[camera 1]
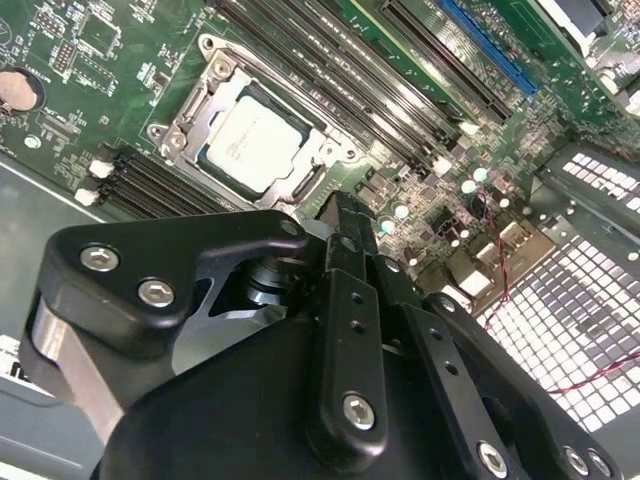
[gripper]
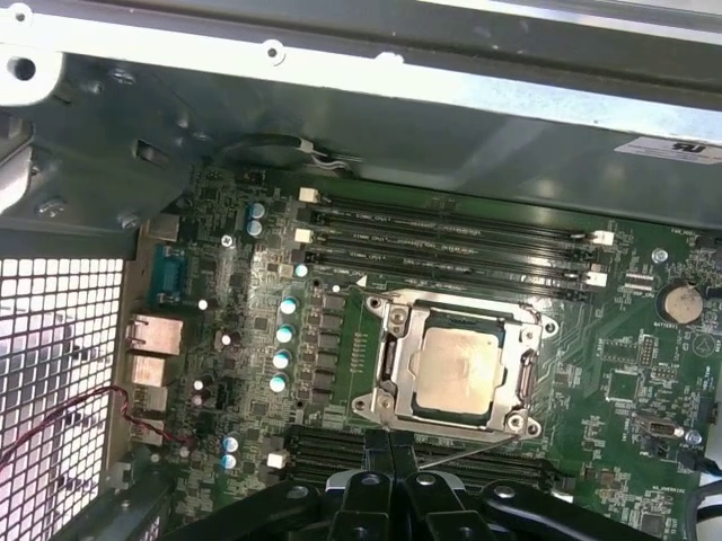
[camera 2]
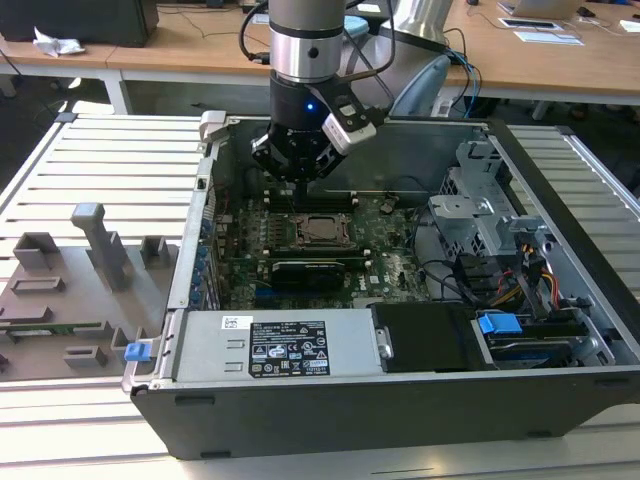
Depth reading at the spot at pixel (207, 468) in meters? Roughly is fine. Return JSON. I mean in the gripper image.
{"value_m": 0.24}
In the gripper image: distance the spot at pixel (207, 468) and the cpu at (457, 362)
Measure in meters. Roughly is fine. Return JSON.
{"value_m": 0.15}
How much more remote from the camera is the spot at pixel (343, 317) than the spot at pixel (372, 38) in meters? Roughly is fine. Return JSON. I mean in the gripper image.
{"value_m": 0.15}
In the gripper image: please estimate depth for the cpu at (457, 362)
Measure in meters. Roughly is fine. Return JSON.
{"value_m": 0.23}
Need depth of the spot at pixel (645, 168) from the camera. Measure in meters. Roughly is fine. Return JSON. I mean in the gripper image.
{"value_m": 0.15}
